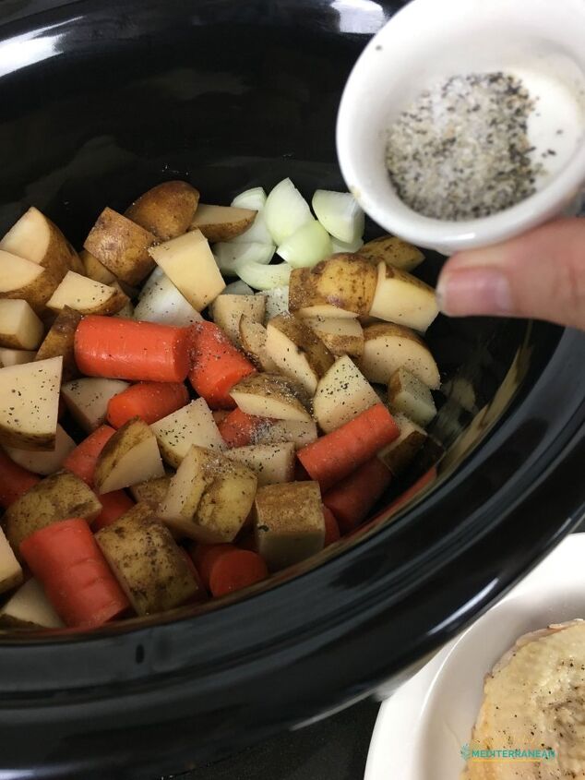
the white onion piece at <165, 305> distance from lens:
0.51 m
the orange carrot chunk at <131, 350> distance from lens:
0.48 m
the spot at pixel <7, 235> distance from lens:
0.50 m
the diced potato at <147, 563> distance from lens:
0.41 m
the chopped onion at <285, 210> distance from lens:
0.53 m
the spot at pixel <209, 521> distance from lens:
0.43 m
